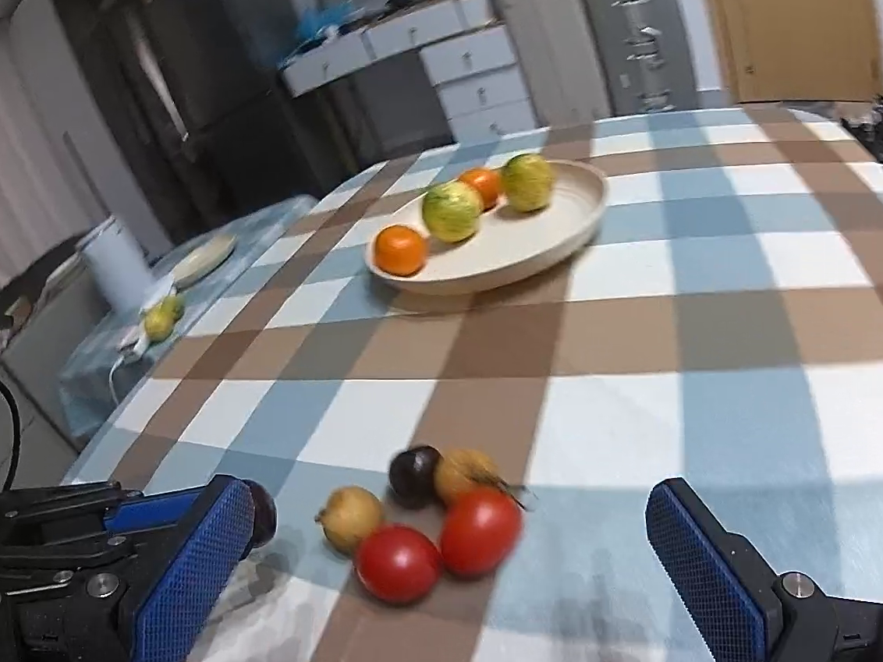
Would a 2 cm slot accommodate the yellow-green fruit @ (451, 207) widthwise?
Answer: nope
